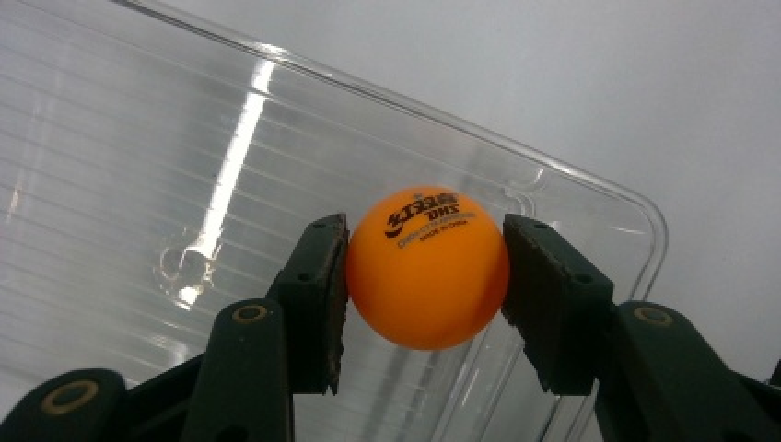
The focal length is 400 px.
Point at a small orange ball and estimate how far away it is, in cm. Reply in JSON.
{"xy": [426, 251], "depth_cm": 7.7}
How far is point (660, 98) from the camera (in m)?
0.162
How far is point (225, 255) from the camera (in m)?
0.172
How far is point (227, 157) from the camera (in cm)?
16.5
